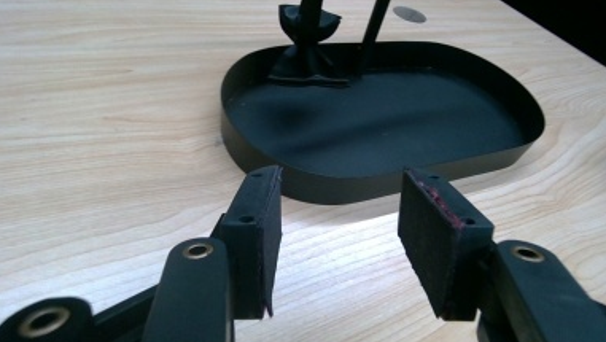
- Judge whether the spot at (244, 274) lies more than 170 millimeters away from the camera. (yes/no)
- no
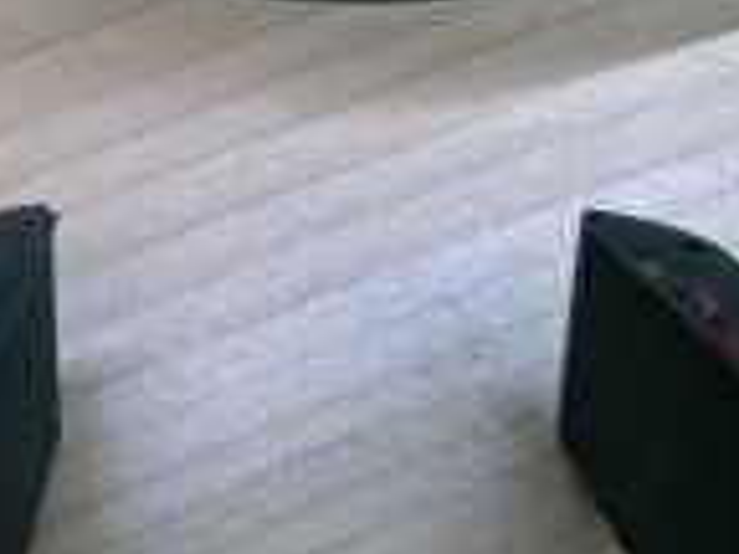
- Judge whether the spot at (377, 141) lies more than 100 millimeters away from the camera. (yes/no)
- yes
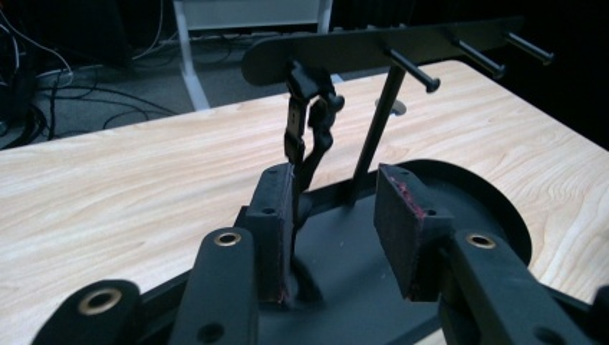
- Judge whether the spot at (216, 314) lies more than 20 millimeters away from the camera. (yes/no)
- yes
